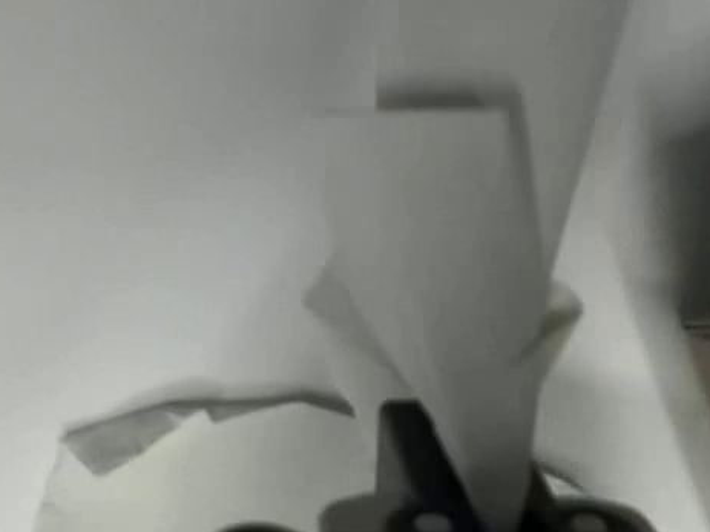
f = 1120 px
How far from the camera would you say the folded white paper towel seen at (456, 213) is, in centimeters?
15.9cm
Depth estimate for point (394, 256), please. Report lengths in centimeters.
16.0cm
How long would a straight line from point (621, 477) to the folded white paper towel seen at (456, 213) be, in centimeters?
9.9cm
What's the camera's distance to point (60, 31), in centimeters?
23.3cm
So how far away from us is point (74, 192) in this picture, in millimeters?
233mm
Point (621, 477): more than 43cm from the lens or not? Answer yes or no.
no
